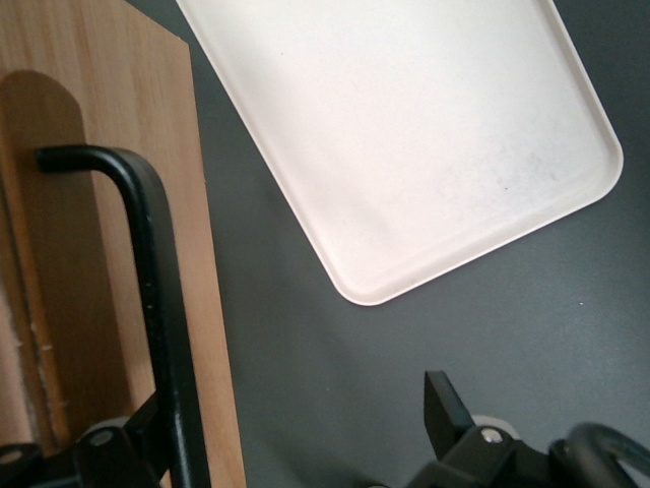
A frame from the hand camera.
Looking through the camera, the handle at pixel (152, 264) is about 10.9 centimetres away.
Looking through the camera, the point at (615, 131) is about 32.5 centimetres away.
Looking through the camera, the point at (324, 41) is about 34.7 centimetres away.
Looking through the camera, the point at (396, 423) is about 40.8 centimetres away.
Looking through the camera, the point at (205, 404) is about 18.9 centimetres away.
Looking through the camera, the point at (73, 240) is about 12.6 centimetres away.
